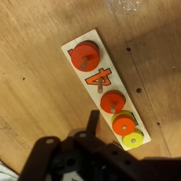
Measured across, the wooden peg board at (118,83) comes to 5.6 centimeters.
